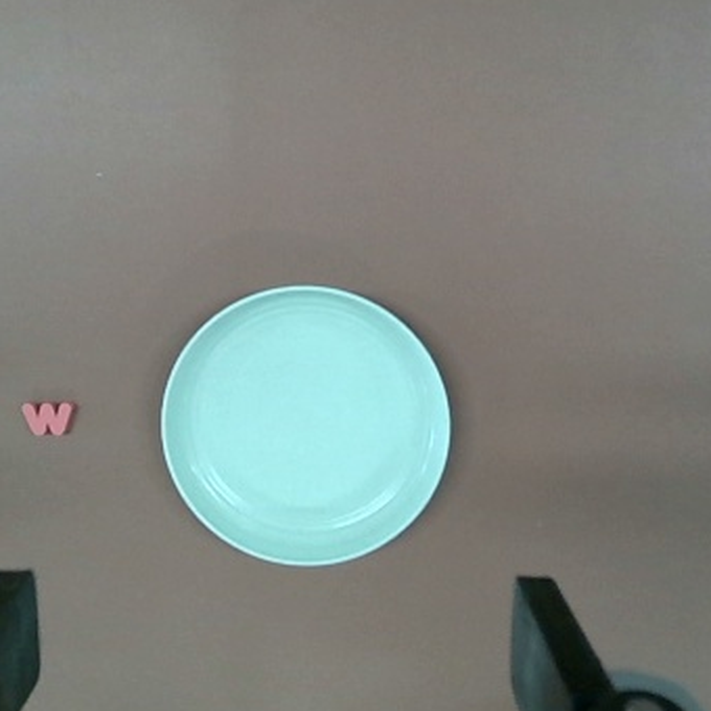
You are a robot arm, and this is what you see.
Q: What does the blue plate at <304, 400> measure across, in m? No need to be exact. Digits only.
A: 0.20
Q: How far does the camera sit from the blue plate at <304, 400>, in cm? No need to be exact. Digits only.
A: 57
